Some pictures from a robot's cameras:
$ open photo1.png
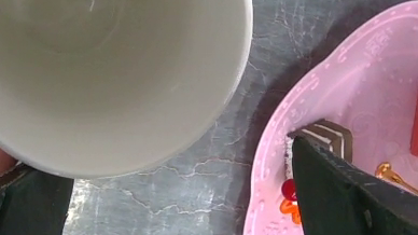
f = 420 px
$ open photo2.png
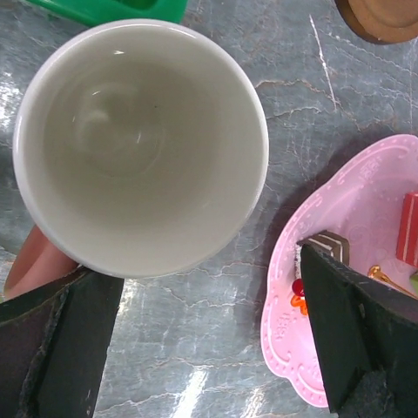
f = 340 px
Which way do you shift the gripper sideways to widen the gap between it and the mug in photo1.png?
right
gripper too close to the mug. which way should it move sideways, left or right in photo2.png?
right
